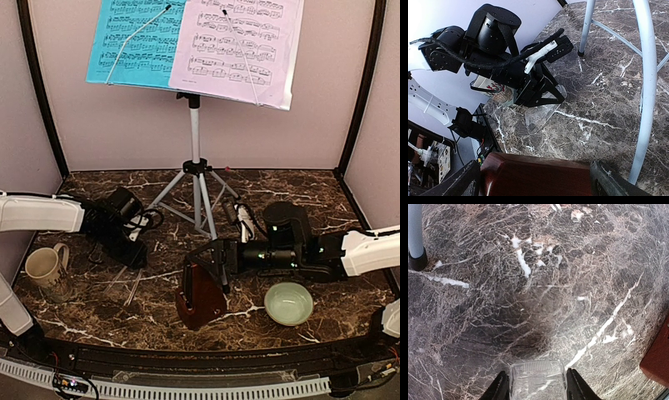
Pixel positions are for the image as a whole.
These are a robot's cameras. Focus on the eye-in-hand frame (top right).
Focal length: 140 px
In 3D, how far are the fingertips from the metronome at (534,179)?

11 millimetres

